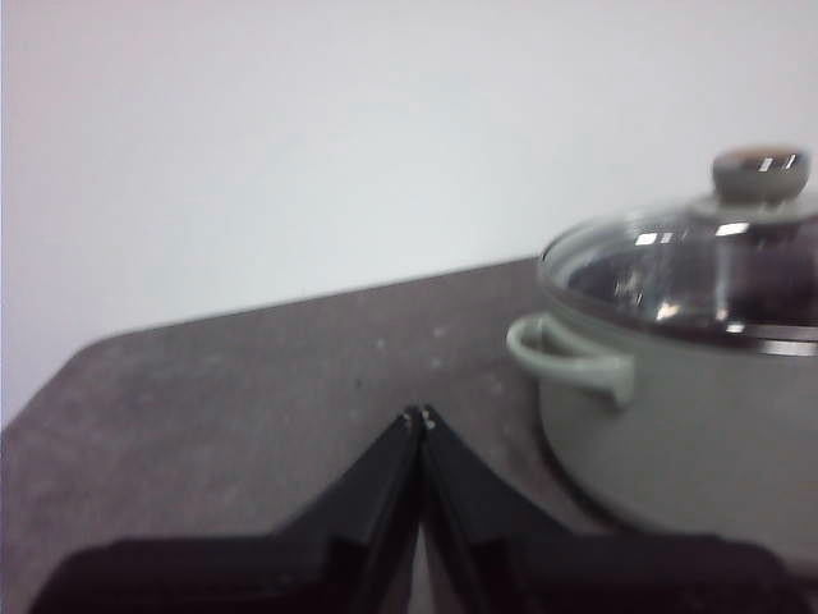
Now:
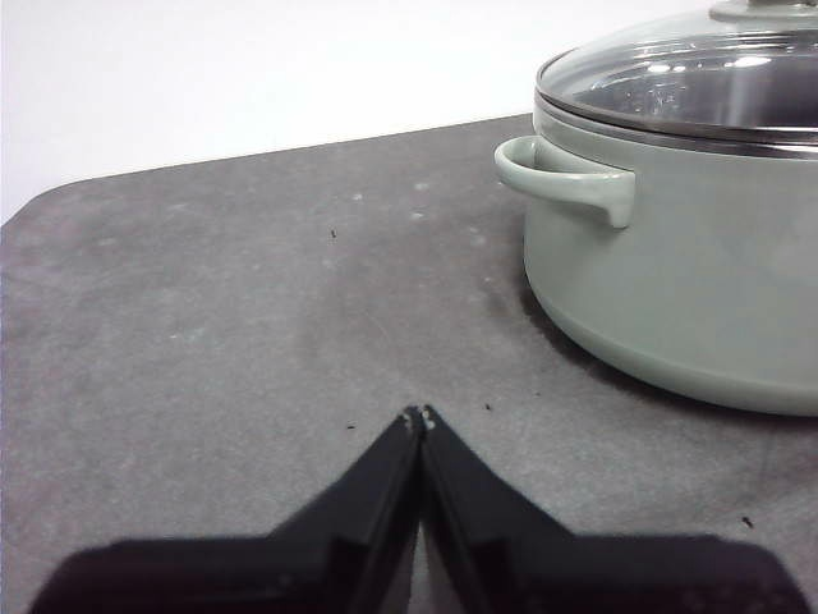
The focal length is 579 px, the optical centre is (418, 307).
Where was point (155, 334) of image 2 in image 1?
[192, 496]
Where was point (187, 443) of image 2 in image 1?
out of view
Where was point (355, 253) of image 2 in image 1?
[380, 405]
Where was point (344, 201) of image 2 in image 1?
[367, 349]
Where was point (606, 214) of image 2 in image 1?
[611, 395]
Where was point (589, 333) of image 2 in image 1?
[608, 496]
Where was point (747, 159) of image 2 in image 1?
[729, 353]
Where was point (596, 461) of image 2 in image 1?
out of view
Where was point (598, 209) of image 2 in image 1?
[603, 391]
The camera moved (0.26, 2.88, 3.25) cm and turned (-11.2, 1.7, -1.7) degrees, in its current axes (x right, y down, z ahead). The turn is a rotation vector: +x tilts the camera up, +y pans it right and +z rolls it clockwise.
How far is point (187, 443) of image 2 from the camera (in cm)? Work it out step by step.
Match in image 1: out of view, so can't triangulate
Estimated depth ≈ 30.7 cm
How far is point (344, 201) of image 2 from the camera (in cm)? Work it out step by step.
Match in image 1: (367, 349)
Lens distortion: small
Without the rotation = (367, 349) rotated by (11.2, -1.7, 1.7) degrees = (350, 234)
Shift in y = 234 − 201 = 33 px
Pixels from centre = 234 − 307 = -73 px
Depth = (focal length × move down − pixels from centre × move ahead) ÷ shift = (579 × 2.88 − (-73) × 3.25) ÷ 33 = (1667.52 − (-237.25)) ÷ 33 = 1904.77 ÷ 33 = 57.7 cm
